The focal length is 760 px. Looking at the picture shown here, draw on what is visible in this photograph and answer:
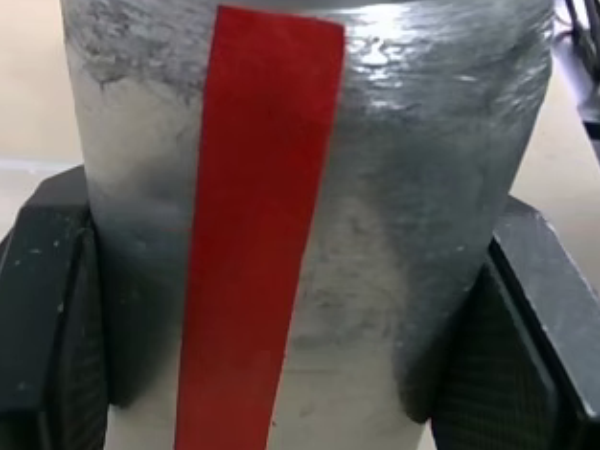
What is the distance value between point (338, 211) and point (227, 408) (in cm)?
2.5

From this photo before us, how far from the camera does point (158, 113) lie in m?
0.059

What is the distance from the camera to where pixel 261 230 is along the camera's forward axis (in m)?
0.062

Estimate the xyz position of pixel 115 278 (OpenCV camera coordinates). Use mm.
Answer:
(-18, 5, 72)

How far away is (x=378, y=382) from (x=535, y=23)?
36 mm

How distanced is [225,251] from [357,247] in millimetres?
11

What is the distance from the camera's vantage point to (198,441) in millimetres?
78

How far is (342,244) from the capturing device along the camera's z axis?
0.207ft

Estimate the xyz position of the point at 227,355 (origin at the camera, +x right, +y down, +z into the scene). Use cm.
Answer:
(-0.7, 1.2, 7.0)

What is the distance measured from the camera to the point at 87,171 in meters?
0.070

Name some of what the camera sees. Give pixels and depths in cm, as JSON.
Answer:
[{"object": "jar", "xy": [303, 311], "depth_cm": 6.7}]

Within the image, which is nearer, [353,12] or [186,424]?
[353,12]

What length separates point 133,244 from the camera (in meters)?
0.068

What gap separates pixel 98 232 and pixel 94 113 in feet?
0.043

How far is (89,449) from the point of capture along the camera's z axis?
0.235 feet

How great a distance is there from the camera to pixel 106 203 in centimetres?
6.8
